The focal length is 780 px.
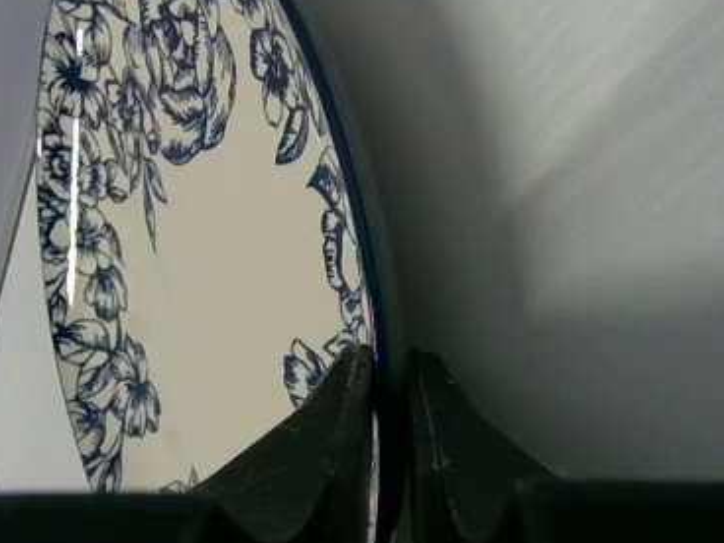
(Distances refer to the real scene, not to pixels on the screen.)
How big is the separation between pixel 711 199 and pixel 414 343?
0.225 ft

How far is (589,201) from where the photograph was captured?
4.55 inches

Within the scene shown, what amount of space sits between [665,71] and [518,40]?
27mm

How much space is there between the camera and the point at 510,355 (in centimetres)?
13.4

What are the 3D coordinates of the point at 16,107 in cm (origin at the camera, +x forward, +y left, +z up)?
(41.6, 18.4, 8.8)

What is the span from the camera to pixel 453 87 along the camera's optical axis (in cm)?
13.5

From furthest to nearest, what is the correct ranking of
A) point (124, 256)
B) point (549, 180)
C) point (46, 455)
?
1. point (46, 455)
2. point (124, 256)
3. point (549, 180)

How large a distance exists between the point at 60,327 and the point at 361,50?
17.9 centimetres

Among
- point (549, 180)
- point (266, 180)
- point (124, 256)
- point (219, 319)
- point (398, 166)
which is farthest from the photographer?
point (124, 256)

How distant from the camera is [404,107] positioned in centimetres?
14.7

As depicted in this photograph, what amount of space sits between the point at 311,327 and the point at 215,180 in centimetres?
5.0

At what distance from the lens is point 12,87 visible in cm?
40.0

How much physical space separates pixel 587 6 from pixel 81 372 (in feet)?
0.735

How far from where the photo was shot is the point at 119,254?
25.1cm

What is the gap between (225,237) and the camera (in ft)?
0.636

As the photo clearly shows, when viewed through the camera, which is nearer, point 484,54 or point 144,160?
point 484,54

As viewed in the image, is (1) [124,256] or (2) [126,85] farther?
(1) [124,256]

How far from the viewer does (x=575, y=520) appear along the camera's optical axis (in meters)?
0.034

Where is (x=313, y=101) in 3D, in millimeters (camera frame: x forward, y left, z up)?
(150, 9, 33)

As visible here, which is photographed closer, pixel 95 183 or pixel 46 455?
pixel 95 183

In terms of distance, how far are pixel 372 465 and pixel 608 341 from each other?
1.67 inches

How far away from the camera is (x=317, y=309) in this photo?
0.540ft

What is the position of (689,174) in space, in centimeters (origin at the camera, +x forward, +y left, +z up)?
(10.2, -4.4, 1.3)
